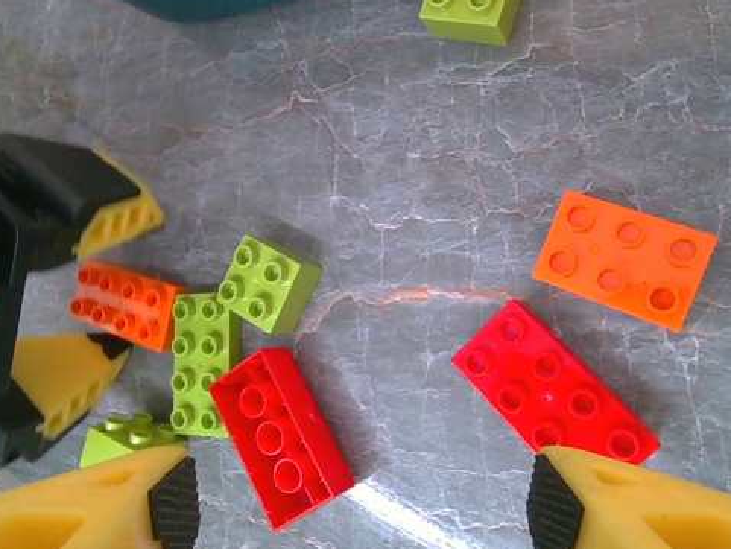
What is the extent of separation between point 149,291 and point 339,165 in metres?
0.11

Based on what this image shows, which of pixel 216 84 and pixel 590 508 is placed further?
pixel 216 84

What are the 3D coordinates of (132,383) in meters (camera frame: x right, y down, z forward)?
(-0.116, 0.054, 0.296)

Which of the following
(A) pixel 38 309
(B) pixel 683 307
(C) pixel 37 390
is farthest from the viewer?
(A) pixel 38 309

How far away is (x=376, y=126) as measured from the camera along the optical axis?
251 mm

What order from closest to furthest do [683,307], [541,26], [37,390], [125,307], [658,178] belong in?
[683,307], [658,178], [541,26], [37,390], [125,307]

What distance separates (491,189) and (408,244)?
4.0 centimetres

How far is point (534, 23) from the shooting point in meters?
0.23

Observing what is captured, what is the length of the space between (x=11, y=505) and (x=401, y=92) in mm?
212

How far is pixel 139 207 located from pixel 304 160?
7.3 centimetres

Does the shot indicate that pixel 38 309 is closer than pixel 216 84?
No

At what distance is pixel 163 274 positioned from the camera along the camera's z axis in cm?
29.4

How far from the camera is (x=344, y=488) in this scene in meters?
0.23

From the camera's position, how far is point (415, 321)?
9.34 inches

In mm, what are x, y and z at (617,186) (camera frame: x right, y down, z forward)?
(89, -31, 210)

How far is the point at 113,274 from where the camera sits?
29.0 centimetres

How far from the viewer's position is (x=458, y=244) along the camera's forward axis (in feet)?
0.76

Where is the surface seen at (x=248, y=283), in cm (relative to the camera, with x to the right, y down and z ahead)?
(-4.9, 0.4, 25.0)

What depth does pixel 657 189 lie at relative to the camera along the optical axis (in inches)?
8.03

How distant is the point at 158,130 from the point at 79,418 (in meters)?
0.15

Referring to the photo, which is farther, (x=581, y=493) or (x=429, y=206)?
(x=429, y=206)

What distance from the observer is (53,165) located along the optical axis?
0.22 m

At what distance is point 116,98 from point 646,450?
299 mm
